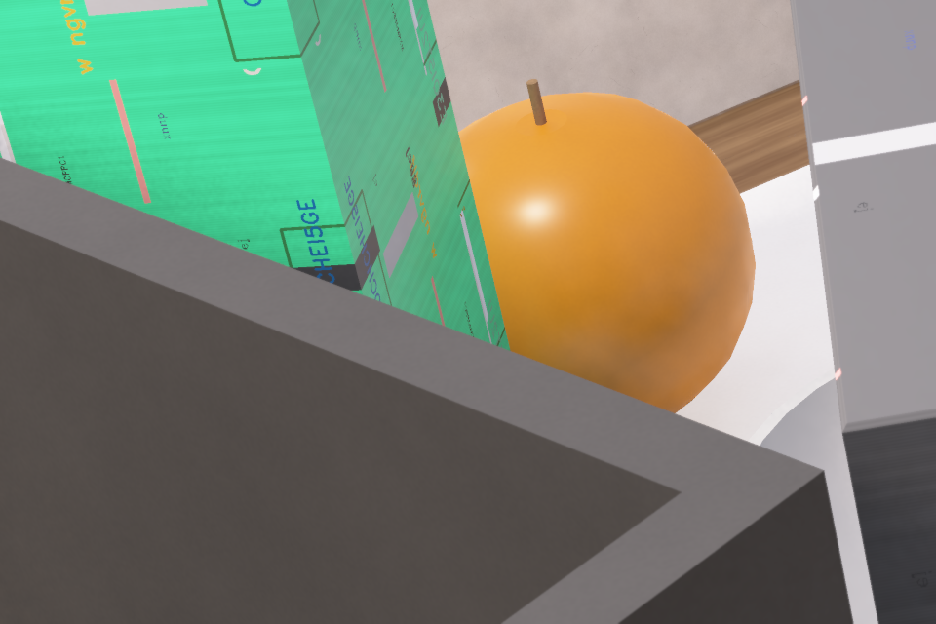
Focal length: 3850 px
Of the point at (204,145) and the point at (756,597), the one with the larger depth is the point at (204,145).
Seen from the camera, the point at (628,555) lies at a depth of 16.9 in.
Between the point at (311,571) and the point at (756,597), the distance is 3.8 in.
The z-distance from the camera to the point at (929,305) is 19.5 in.
The distance from the point at (271,604) to the point at (204,145) is 8.2 in.
By my estimate, the point at (435,21) is 90.8 in from the camera.
